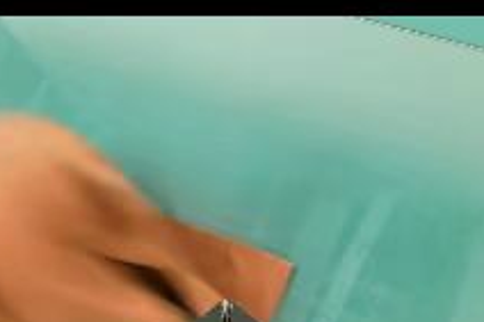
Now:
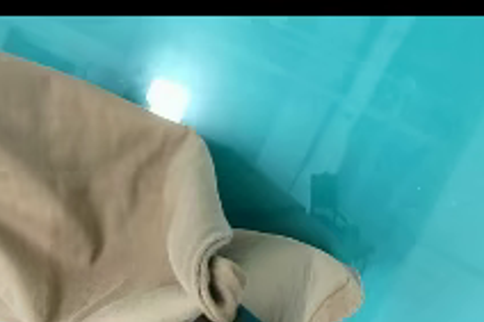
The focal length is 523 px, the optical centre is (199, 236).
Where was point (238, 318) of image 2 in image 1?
on the gripper
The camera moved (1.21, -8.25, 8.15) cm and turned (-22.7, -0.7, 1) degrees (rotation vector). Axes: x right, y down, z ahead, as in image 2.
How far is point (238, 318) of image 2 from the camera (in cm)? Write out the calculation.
In image 1: it moves with the camera, so can't triangulate
Depth ≈ 15.2 cm
